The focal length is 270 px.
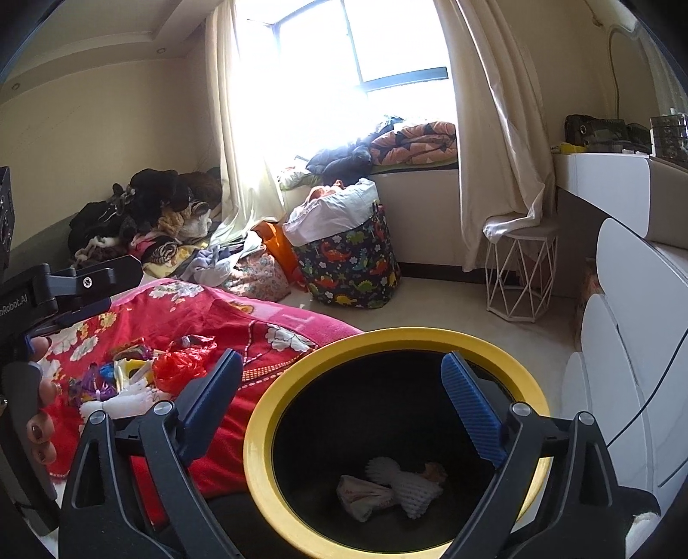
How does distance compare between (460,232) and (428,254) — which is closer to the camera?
(460,232)

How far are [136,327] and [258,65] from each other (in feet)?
9.008

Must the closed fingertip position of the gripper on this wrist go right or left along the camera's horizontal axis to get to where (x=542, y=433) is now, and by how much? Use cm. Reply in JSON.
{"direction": "right", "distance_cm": 5.9}

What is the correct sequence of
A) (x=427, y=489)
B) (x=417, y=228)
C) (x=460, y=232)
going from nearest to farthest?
(x=427, y=489)
(x=460, y=232)
(x=417, y=228)

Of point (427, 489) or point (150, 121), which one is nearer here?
point (427, 489)

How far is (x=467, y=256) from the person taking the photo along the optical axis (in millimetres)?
1210

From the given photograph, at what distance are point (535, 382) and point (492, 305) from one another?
3.612 ft

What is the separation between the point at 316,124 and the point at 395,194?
1.402m

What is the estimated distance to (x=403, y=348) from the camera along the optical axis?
1.010 feet

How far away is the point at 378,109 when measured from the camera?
6.182ft

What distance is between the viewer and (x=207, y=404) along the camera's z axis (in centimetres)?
8.1

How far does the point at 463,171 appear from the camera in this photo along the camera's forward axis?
1.019 m

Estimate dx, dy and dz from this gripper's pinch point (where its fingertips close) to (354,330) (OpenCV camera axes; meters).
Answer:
(0.019, 0.045, 0.316)

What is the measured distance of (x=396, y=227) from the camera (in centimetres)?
149.1

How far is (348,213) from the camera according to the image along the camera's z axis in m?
1.178

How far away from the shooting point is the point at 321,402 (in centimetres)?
29.0

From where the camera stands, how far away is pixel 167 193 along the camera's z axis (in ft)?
4.780

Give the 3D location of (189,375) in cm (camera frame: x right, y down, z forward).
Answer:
(-18.0, 11.0, 26.0)

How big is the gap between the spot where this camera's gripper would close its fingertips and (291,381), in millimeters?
165

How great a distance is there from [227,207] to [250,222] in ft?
0.828

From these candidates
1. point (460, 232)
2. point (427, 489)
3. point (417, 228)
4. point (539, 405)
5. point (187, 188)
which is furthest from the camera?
point (187, 188)

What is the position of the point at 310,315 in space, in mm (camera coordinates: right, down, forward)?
(-54, 57, 446)

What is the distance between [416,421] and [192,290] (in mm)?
588

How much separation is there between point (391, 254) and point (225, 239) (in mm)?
1080

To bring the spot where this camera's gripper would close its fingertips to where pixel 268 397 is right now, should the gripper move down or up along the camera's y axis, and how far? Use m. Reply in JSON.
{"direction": "down", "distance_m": 0.081}

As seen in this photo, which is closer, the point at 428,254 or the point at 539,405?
the point at 539,405

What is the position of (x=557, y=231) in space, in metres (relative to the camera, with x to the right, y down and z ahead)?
(0.902, -0.212, 0.818)
